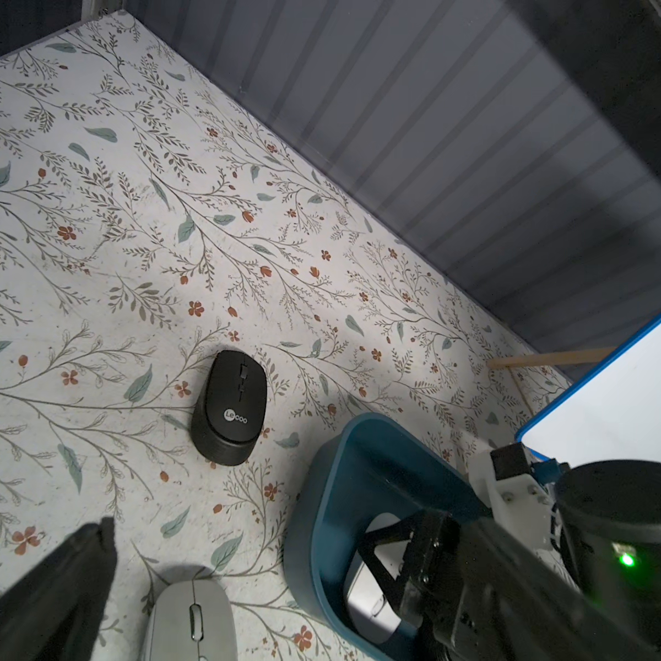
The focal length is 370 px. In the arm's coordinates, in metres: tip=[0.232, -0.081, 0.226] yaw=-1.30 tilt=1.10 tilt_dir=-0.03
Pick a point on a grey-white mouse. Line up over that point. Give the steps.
Grey-white mouse: pixel (190, 623)
Going straight down, the gripper lands at: (126, 562)
Error right in the image ~ 0.039 m
Error up in the image ~ -0.031 m
Image right, in the arm's axes = (cos(yaw), sin(yaw)) = (cos(-1.30), sin(-1.30)) = (0.267, -0.964)
Image up, in the arm's axes = (-sin(yaw), cos(yaw)) = (0.964, 0.267)
Move = error right * image right + error up * image up = 0.039 * (0.267, -0.964) + (-0.031) * (0.964, 0.267) = (-0.019, -0.046) m
Target = tip + move = (0.232, -0.081) + (-0.019, -0.046) = (0.213, -0.127) m
Distance to move = sqrt((-0.019)**2 + (-0.046)**2) = 0.050 m
Lined up already (within 0.02 m)? 0.050 >= 0.02, so no
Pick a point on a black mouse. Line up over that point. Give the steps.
Black mouse: pixel (231, 405)
Going straight down, the gripper lands at: (126, 562)
Error right in the image ~ 0.054 m
Error up in the image ~ 0.106 m
Image right, in the arm's axes = (cos(yaw), sin(yaw)) = (cos(-1.30), sin(-1.30)) = (0.267, -0.964)
Image up, in the arm's axes = (-sin(yaw), cos(yaw)) = (0.964, 0.267)
Move = error right * image right + error up * image up = 0.054 * (0.267, -0.964) + 0.106 * (0.964, 0.267) = (0.117, -0.024) m
Target = tip + move = (0.232, -0.081) + (0.117, -0.024) = (0.349, -0.105) m
Distance to move = sqrt(0.117**2 + (-0.024)**2) = 0.119 m
Lined up already (within 0.02 m)? 0.119 >= 0.02, so no
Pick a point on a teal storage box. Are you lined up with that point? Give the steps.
Teal storage box: pixel (374, 473)
Going straight down, the gripper lands at: (126, 562)
Error right in the image ~ 0.230 m
Error up in the image ~ 0.077 m
Image right, in the arm's axes = (cos(yaw), sin(yaw)) = (cos(-1.30), sin(-1.30)) = (0.267, -0.964)
Image up, in the arm's axes = (-sin(yaw), cos(yaw)) = (0.964, 0.267)
Move = error right * image right + error up * image up = 0.230 * (0.267, -0.964) + 0.077 * (0.964, 0.267) = (0.136, -0.201) m
Target = tip + move = (0.232, -0.081) + (0.136, -0.201) = (0.368, -0.282) m
Distance to move = sqrt(0.136**2 + (-0.201)**2) = 0.243 m
Lined up (within 0.02 m)? 0.243 >= 0.02, so no
